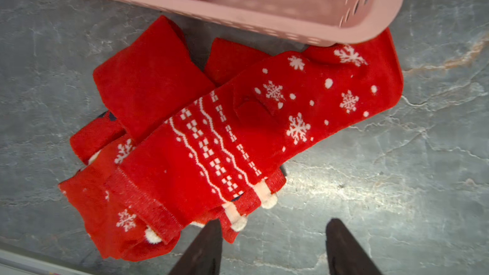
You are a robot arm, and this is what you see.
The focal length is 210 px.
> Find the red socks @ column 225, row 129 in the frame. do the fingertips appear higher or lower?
In the frame, the fingertips appear lower than the red socks @ column 225, row 129.
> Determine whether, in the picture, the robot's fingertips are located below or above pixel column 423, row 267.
In the picture, the robot's fingertips are above pixel column 423, row 267.
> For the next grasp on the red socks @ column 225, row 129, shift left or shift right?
I'm going with left.
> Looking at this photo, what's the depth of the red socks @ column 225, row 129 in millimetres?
Roughly 169 mm from the viewpoint.
